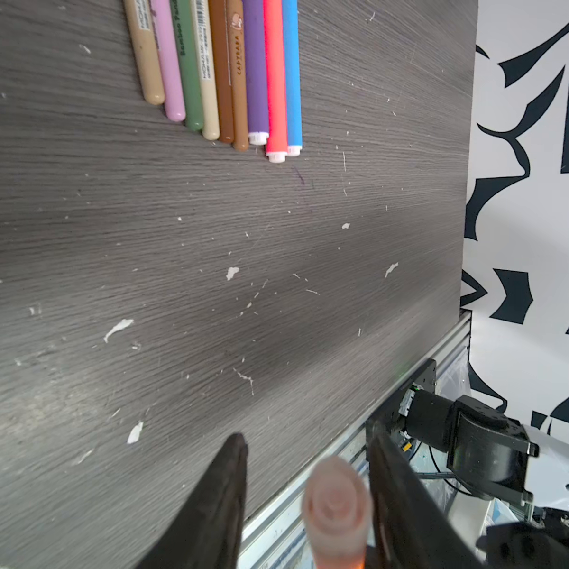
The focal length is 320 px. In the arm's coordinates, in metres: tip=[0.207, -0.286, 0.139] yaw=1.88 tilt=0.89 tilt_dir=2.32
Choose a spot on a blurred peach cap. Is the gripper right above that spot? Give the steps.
Blurred peach cap: at (336, 503)
Where the gripper would land: (303, 455)
Offset right in the picture ~ -0.007 m (measured in the arm's xy plane; from this camera angle, the point appears right of the landing spot)
Offset up in the picture ~ 0.000 m
Picture right, in the arm's axes = (cos(yaw), sin(yaw)) = (cos(1.88), sin(1.88)) = (-0.304, 0.953)
Picture up, in the arm's axes = (-sin(yaw), cos(yaw)) = (-0.953, -0.304)
Move = offset right * picture right + offset up * picture up = -0.007 * (-0.304, 0.953) + 0.000 * (-0.953, -0.304) = (0.002, -0.007) m
New position = tip + move = (0.207, -0.286) + (0.002, -0.007) = (0.209, -0.293) m
Length of the move = sqrt(0.002**2 + (-0.007)**2) = 0.007 m
Lined up (within 0.02 m)? 0.007 < 0.02, so yes
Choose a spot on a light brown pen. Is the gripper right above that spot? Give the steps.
Light brown pen: at (240, 74)
Where the gripper would land: (303, 455)
Offset right in the picture ~ 0.067 m (measured in the arm's xy plane; from this camera angle, the point appears left of the landing spot)
Offset up in the picture ~ 0.152 m
Picture right, in the arm's axes = (cos(yaw), sin(yaw)) = (cos(1.88), sin(1.88)) = (-0.304, 0.953)
Picture up, in the arm's axes = (-sin(yaw), cos(yaw)) = (-0.953, -0.304)
Move = offset right * picture right + offset up * picture up = 0.067 * (-0.304, 0.953) + 0.152 * (-0.953, -0.304) = (-0.165, 0.018) m
New position = tip + move = (0.207, -0.286) + (-0.165, 0.018) = (0.042, -0.268) m
Length of the move = sqrt((-0.165)**2 + 0.018**2) = 0.166 m
Lined up (within 0.02 m)? 0.166 >= 0.02, so no
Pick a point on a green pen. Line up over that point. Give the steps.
Green pen: at (190, 74)
Where the gripper would land: (303, 455)
Offset right in the picture ~ 0.036 m (measured in the arm's xy plane; from this camera angle, the point appears left of the landing spot)
Offset up in the picture ~ 0.142 m
Picture right, in the arm's axes = (cos(yaw), sin(yaw)) = (cos(1.88), sin(1.88)) = (-0.304, 0.953)
Picture up, in the arm's axes = (-sin(yaw), cos(yaw)) = (-0.953, -0.304)
Move = offset right * picture right + offset up * picture up = 0.036 * (-0.304, 0.953) + 0.142 * (-0.953, -0.304) = (-0.146, -0.009) m
New position = tip + move = (0.207, -0.286) + (-0.146, -0.009) = (0.061, -0.295) m
Length of the move = sqrt((-0.146)**2 + (-0.009)**2) = 0.146 m
Lined up to begin with (within 0.02 m)? 0.146 >= 0.02, so no
